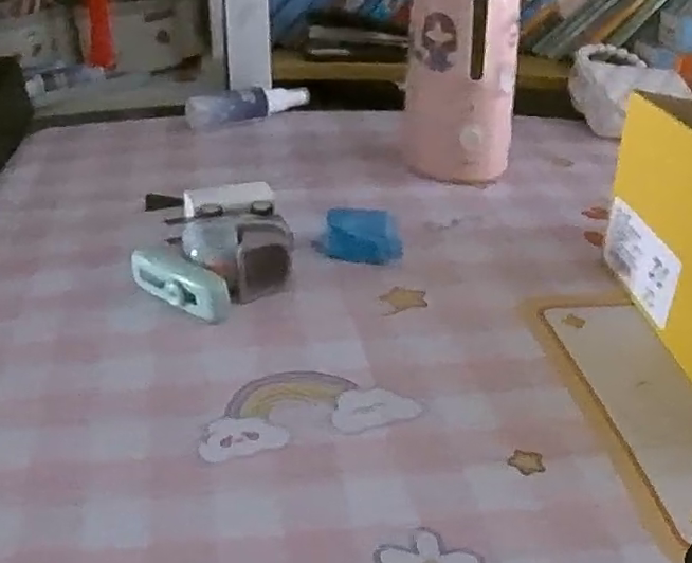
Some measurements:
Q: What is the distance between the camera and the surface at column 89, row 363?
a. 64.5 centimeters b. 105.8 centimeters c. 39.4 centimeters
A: c.
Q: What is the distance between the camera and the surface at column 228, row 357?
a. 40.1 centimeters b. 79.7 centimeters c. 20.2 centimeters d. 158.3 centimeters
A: a.
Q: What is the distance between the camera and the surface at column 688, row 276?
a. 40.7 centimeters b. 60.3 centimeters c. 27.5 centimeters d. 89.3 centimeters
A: a.
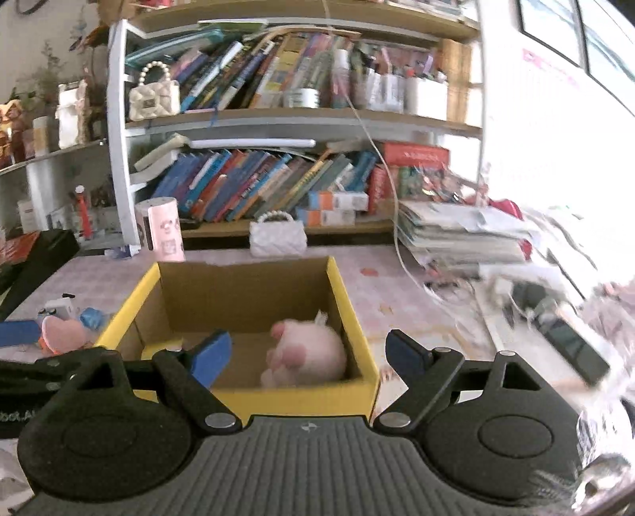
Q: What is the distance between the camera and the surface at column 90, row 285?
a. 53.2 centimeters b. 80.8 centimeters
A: a.
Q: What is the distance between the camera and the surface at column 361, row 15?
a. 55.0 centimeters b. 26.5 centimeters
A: a.
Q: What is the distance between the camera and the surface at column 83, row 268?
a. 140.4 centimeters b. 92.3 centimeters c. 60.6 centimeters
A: c.
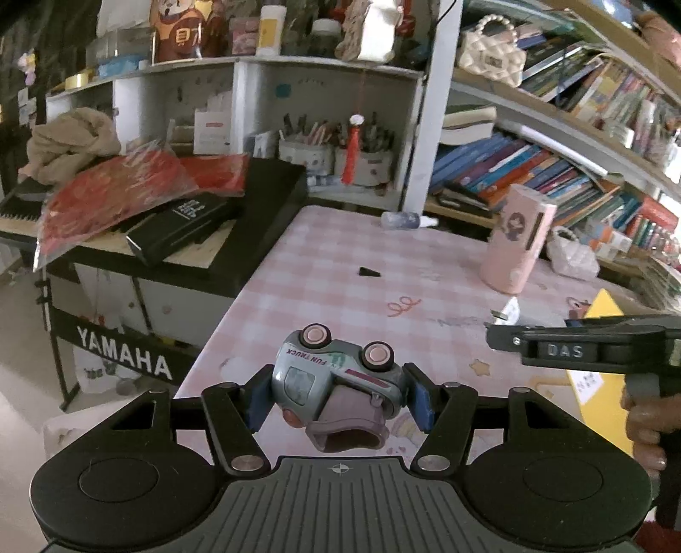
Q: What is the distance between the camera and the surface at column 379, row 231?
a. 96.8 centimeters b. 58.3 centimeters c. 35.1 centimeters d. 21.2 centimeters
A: b.
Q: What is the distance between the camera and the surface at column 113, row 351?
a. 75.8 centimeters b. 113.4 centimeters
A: a.
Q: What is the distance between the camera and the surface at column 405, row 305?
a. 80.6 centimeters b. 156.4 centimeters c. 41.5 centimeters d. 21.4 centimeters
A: c.
